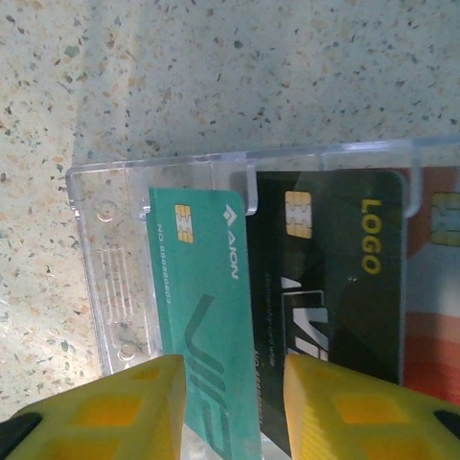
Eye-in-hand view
Trading the positions of the black card seen at (333,278) and the tilted teal card seen at (200,288), which of them, the black card seen at (333,278) or the tilted teal card seen at (200,288), moves to the left? Answer: The black card
If the black card seen at (333,278) were nudged toward the picture's centre line, which way would it travel, right or left? Answer: Left
